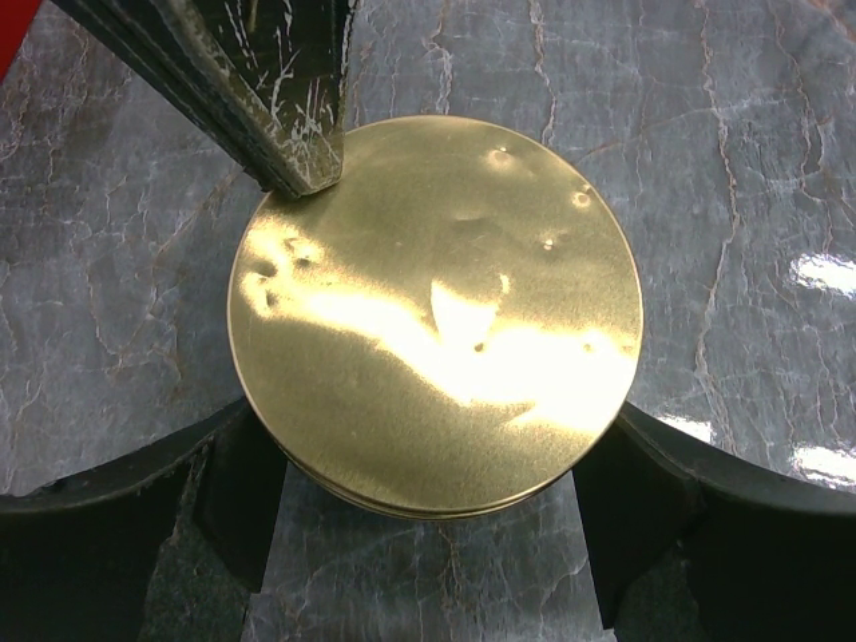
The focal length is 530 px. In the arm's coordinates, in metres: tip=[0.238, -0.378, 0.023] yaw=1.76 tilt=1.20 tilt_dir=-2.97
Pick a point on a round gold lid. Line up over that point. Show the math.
Round gold lid: pixel (435, 313)
Where the gripper would land: (430, 388)
Offset right in the image ≈ 0.000 m
Offset up in the image ≈ 0.003 m
Image right, in the arm's axes = (cos(yaw), sin(yaw)) = (cos(1.76), sin(1.76)) = (-0.188, 0.982)
Image up, in the arm's axes = (-sin(yaw), cos(yaw)) = (-0.982, -0.188)
Move = offset right × image right + offset up × image up = 0.000 × (-0.188, 0.982) + 0.003 × (-0.982, -0.188) = (-0.003, -0.001) m
Target = tip + move = (0.238, -0.378) + (-0.003, -0.001) = (0.235, -0.379) m
Distance to move = √((-0.003)² + (-0.001)²) = 0.003 m
Lined up before the move (within 0.02 m)? 0.003 < 0.02, so yes
